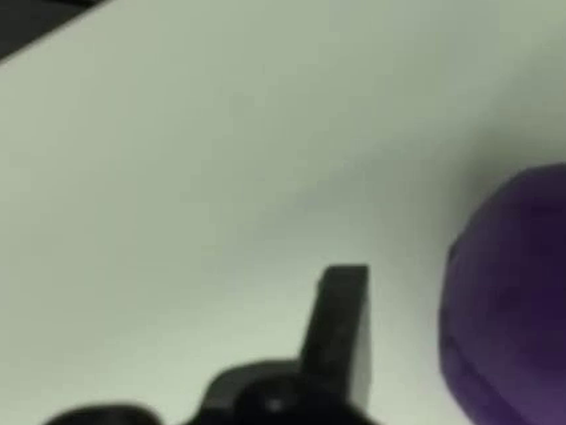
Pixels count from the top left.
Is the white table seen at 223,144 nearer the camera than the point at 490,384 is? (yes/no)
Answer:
No.
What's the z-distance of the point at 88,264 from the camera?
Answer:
About 9.6 inches.
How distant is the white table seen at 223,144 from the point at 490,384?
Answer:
About 3.5 inches.
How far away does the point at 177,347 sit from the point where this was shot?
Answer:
About 9.5 inches.
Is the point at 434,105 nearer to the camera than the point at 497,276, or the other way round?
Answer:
The point at 497,276.
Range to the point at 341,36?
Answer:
About 8.8 inches.
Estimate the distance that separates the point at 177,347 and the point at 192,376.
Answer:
About 0.3 inches.
